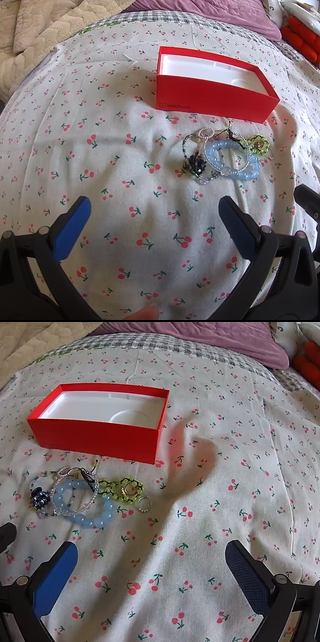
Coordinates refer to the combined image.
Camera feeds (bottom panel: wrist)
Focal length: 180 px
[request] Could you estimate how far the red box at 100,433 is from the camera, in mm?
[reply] ~185 millimetres.
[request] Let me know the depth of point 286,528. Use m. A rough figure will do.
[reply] ~0.18 metres.
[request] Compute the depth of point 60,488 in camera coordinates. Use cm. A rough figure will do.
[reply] ~19 centimetres.
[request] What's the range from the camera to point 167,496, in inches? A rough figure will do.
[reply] ~8 inches.
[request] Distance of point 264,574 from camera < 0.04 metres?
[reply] No.
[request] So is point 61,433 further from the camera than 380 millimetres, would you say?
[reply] No.
